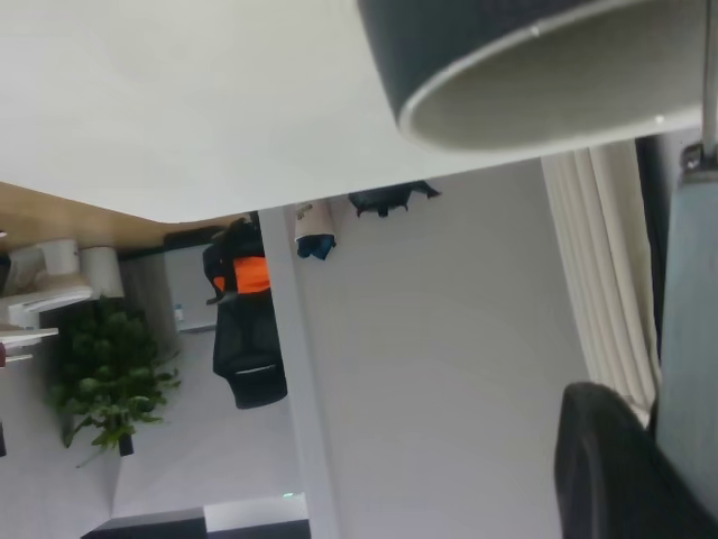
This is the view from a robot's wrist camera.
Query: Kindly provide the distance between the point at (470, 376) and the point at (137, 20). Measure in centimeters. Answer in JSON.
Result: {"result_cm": 124.1}
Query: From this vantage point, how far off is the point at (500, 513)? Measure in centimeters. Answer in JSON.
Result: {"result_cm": 144.1}
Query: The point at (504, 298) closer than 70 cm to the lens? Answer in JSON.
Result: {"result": false}
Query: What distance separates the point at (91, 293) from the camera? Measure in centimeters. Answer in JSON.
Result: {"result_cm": 382.9}
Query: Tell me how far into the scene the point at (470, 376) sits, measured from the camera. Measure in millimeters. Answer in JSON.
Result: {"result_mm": 1429}
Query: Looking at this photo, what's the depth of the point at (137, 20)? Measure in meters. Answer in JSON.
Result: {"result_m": 0.265}
